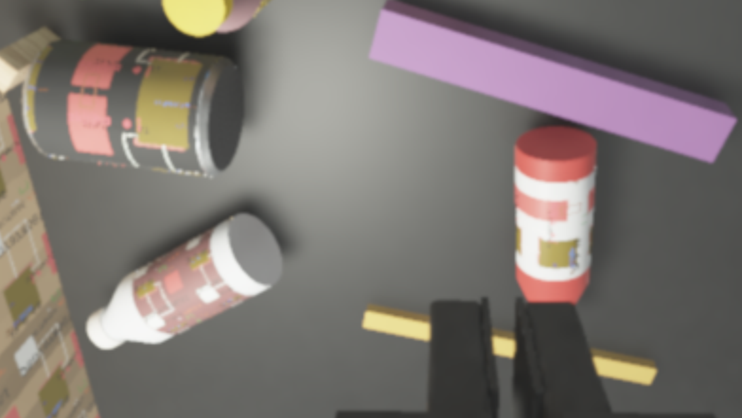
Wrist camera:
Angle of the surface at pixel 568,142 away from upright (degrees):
0 degrees
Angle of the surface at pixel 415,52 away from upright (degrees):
90 degrees
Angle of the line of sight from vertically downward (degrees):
33 degrees
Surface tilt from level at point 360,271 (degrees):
0 degrees
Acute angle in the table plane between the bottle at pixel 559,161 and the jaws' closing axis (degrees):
87 degrees
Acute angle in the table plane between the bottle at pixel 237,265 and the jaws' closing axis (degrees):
32 degrees
